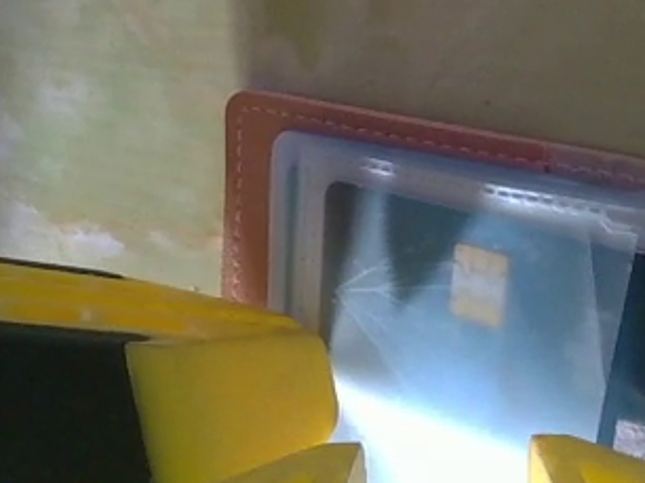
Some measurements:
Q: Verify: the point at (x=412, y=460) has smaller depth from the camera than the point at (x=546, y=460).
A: No.
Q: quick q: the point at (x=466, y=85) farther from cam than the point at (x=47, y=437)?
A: Yes.
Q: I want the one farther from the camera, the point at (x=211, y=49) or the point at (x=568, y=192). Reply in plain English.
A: Between the point at (x=211, y=49) and the point at (x=568, y=192), the more distant from the lens is the point at (x=211, y=49).
